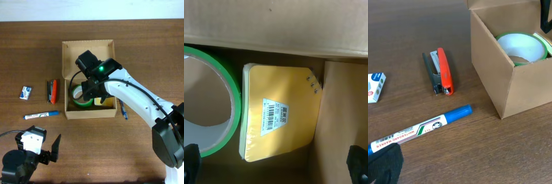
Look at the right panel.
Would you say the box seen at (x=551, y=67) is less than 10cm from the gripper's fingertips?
No
